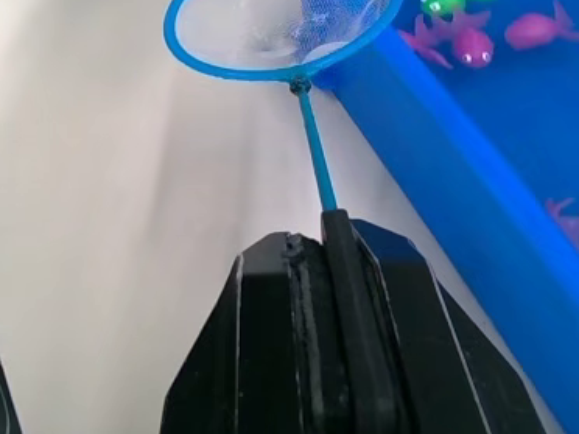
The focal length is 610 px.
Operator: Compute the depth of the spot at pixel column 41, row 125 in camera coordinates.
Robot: around 30.8 cm
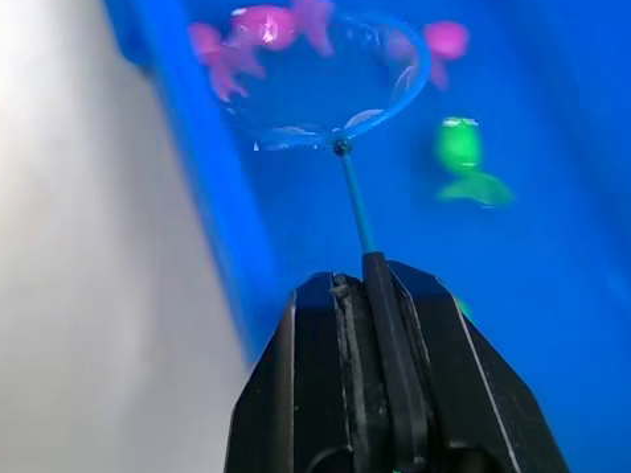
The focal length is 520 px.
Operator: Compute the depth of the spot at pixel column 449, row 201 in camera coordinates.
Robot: around 19.4 cm
